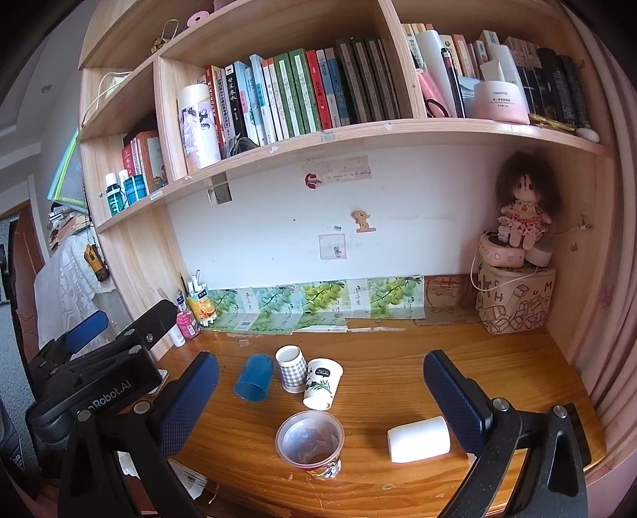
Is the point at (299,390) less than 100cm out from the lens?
Yes.
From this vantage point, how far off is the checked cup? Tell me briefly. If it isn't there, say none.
Looks like 45.7cm.
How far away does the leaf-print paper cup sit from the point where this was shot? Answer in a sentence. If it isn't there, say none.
The leaf-print paper cup sits about 42.0cm away.
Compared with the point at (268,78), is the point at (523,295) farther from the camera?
Yes.
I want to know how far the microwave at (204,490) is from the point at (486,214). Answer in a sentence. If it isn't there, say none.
none
